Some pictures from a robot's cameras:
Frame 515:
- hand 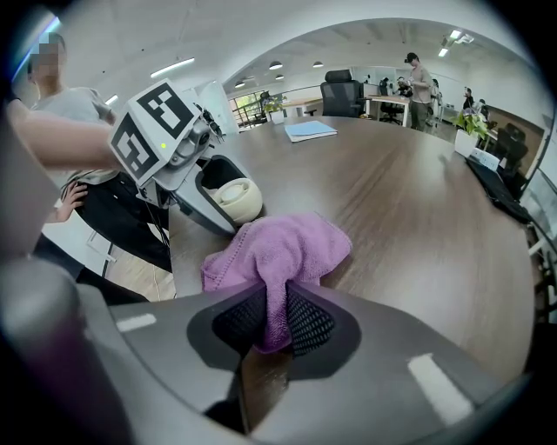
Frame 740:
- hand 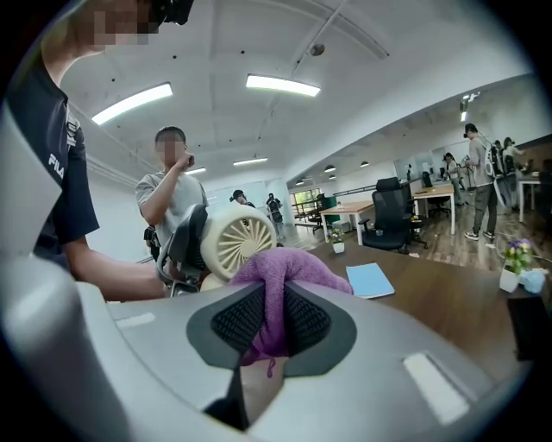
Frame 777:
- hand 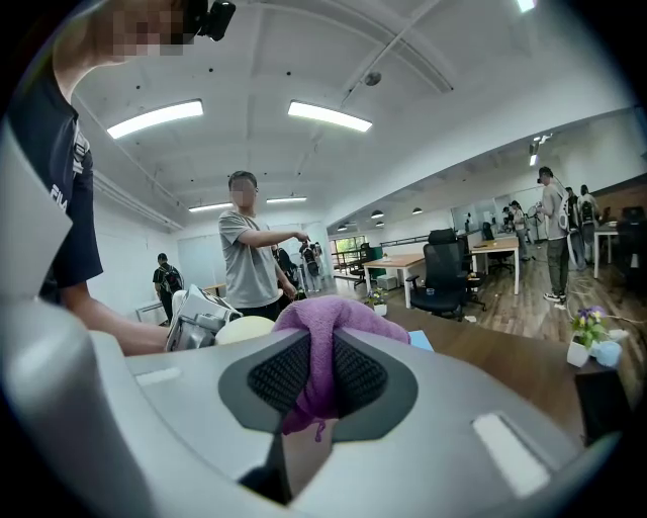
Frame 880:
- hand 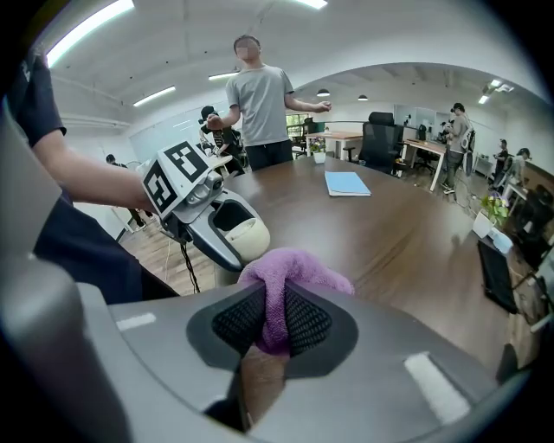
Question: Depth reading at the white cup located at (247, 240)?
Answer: 17.9 cm.

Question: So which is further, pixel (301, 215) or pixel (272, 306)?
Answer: Pixel (301, 215).

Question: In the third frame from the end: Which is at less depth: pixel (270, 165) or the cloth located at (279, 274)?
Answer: The cloth located at (279, 274).

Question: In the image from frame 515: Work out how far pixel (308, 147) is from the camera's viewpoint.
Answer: 32.2 cm.

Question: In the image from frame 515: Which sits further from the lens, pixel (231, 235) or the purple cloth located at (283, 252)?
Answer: Pixel (231, 235).

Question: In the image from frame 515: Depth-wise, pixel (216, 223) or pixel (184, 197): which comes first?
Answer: Pixel (184, 197).

